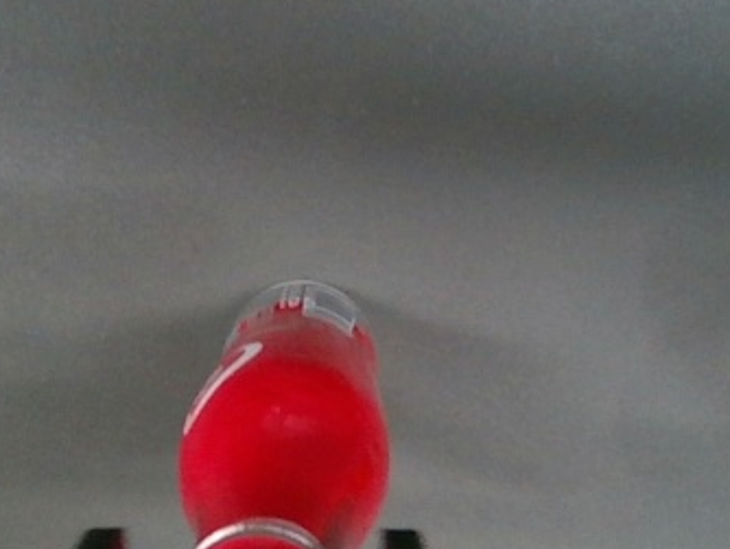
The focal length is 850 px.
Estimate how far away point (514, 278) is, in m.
0.301
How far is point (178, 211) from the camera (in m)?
0.299
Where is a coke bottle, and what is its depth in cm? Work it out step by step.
Location: (287, 456)
Edges: (182, 501), (379, 509)
Size in pixels = sqrt((379 - 182)**2 + (509 - 501)**2) = 197 px
Physical size ~ 4.4 cm
Distance = focal length * physical size / size in pixels = 850 * 4.4 / 197 = 19.0 cm
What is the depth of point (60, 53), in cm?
29.1
